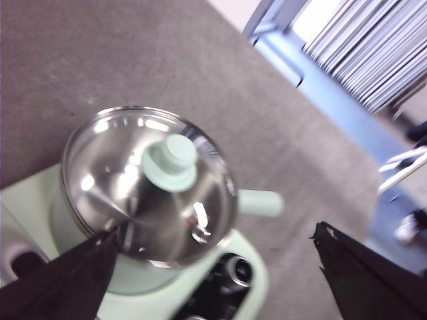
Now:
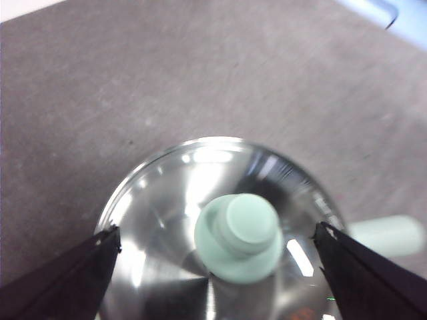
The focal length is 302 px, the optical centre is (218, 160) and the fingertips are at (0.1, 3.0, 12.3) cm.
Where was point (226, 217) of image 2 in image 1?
[166, 143]
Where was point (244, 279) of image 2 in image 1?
[169, 186]
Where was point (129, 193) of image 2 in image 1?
[90, 130]
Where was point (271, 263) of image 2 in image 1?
[187, 182]
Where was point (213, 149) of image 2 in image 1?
[156, 117]
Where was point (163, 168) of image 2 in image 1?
[117, 121]
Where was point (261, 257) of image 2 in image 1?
[181, 176]
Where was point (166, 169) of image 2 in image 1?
[119, 122]
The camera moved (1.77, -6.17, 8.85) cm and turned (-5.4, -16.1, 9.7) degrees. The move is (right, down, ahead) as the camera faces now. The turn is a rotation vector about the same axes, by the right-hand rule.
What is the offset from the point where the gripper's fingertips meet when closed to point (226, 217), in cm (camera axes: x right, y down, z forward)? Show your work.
Same point in image 1: (166, 143)
Lens distortion: small
Without the rotation = (166, 143) rotated by (5.4, 16.1, -9.7) degrees = (247, 116)
Disparity in y = 116 - 217 = -101 px
Pixels from centre = 116 - 160 = -44 px
Depth = (focal length * move down - pixels from centre * move ahead) / disparity = (302 * (-6.17) - (-44) * 8.85) / (-101) = (-1863.34 - (-389.4)) / (-101) = -1473.94 / (-101) = 14.6 cm
Right of the camera = (x - centre x) * depth / focal length = (226 - 218) * 14.6 / 302 = 0.4 cm
Down from the camera = (y - centre y) * depth / focal length = (217 - 160) * 14.6 / 302 = 2.8 cm
From the fingertips = (right, down, depth) - fingertips = (0.4, 2.8, 14.6) - (0.1, 3.0, 12.3) = (0.3, -0.2, 2.3) cm
Would the fingertips close on that exact spot? no
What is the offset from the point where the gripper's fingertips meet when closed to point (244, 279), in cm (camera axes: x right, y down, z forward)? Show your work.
Same point in image 1: (169, 186)
Lens distortion: small
Without the rotation = (169, 186) rotated by (5.4, 16.1, -9.7) degrees = (257, 158)
Disparity in y = 158 - 279 = -121 px
Pixels from centre = 158 - 160 = -2 px
Depth = (focal length * move down - pixels from centre * move ahead) / disparity = (302 * (-6.17) - (-2) * 8.85) / (-121) = (-1863.34 - (-17.7)) / (-121) = -1845.64 / (-121) = 15.3 cm
Right of the camera = (x - centre x) * depth / focal length = (244 - 218) * 15.3 / 302 = 1.3 cm
Down from the camera = (y - centre y) * depth / focal length = (279 - 160) * 15.3 / 302 = 6.0 cm
From the fingertips = (right, down, depth) - fingertips = (1.3, 6.0, 15.3) - (0.1, 3.0, 12.3) = (1.2, 3.0, 3.0) cm
Would the fingertips close on that exact spot? no
